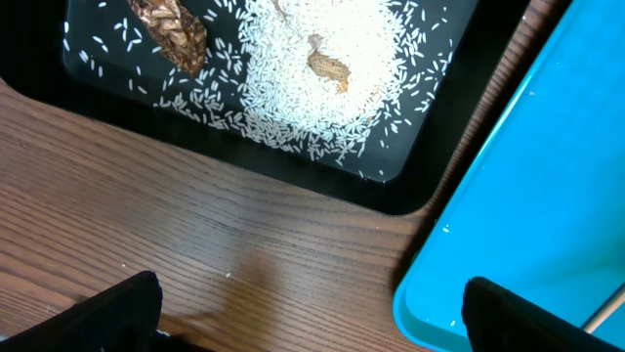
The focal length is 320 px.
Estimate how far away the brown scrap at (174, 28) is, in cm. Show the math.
True span ~ 2.6 cm
Edges: (156, 41), (192, 17)
Span in the image = sqrt((192 - 156)**2 + (41 - 17)**2) = 43 px
Depth = focal length * true span / span in the image = 320 * 2.6 / 43 = 19.3 cm
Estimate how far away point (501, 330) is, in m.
0.078
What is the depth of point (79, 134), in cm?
22.5
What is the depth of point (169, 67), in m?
0.210
